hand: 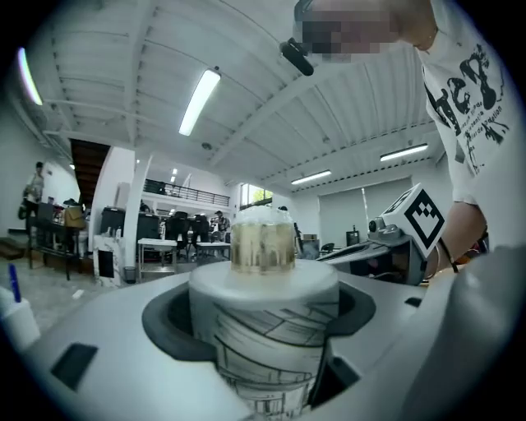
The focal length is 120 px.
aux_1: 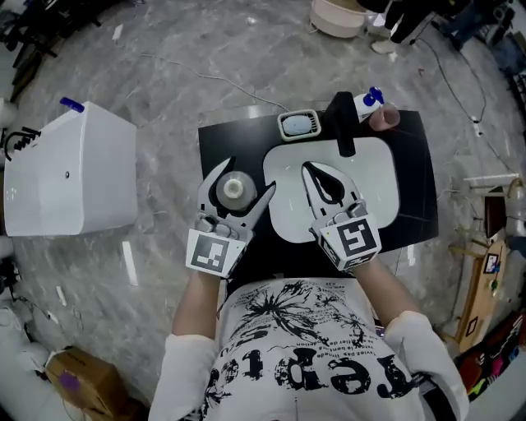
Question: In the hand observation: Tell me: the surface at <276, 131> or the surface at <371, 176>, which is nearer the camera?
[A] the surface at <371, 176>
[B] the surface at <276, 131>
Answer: B

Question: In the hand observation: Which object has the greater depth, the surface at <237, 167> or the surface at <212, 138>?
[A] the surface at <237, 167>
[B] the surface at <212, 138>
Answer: A

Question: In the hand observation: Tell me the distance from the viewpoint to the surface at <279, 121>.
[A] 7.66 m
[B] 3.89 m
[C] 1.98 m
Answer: C

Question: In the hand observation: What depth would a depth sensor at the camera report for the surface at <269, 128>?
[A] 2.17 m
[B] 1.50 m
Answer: A

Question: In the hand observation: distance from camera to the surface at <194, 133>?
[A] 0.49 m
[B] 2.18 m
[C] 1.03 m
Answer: B

